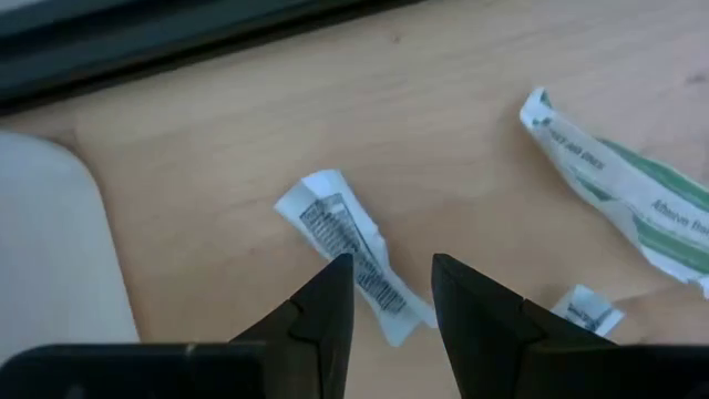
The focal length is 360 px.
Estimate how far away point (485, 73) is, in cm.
11.3
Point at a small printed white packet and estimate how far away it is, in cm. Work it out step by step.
Pixel: (346, 246)
Opposite edges: (299, 180), (420, 323)
Span in the image = sqrt((420 - 299)^2 + (323 - 180)^2) = 187 px
Actual span ≈ 6.2 cm
Depth = focal length * actual span / span in the image = 360 * 6.2 / 187 = 11.9 cm
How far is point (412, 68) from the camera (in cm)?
11.3
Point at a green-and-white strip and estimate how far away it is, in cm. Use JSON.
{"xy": [620, 190], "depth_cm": 11.3}
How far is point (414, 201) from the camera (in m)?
0.118
